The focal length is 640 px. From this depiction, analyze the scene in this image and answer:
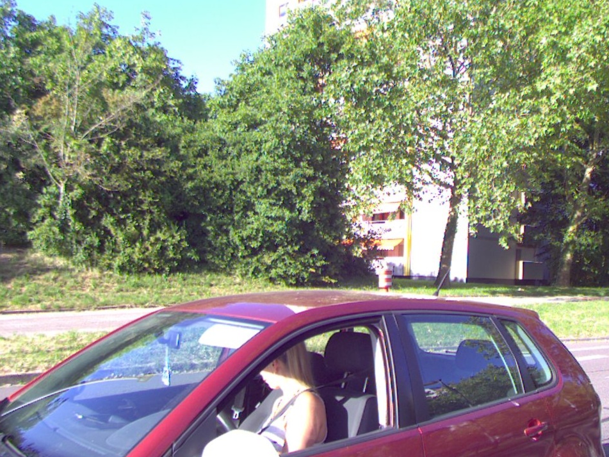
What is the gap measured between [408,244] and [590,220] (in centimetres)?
1311

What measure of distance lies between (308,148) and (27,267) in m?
10.4

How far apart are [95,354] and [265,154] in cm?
2073

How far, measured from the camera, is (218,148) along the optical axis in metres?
23.9

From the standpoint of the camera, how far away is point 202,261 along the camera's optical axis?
21955 millimetres

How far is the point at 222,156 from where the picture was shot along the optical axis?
76.5ft

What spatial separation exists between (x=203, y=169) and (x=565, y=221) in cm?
2871

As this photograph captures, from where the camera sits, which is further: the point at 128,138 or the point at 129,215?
the point at 128,138

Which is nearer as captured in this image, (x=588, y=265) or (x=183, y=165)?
(x=183, y=165)

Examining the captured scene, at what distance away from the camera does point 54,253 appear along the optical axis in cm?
1953

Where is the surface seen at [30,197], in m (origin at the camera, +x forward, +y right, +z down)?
(20.55, -8.64, -0.91)

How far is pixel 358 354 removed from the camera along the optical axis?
400 cm

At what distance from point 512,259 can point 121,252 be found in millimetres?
36031

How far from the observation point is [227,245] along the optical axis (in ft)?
72.6

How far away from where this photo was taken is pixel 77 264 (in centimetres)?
1930

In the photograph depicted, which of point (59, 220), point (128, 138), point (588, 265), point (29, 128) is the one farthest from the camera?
point (588, 265)

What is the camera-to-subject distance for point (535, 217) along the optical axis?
137 ft

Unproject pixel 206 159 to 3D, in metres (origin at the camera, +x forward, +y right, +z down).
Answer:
(22.73, -3.42, -2.28)

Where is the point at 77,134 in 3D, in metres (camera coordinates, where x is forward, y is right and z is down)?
(20.73, -7.18, -2.81)

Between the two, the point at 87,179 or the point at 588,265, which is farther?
the point at 588,265

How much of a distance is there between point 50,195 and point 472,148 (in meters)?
13.6

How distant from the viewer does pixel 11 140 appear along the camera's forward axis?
20572 millimetres

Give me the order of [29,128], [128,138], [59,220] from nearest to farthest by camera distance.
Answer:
[59,220] → [29,128] → [128,138]
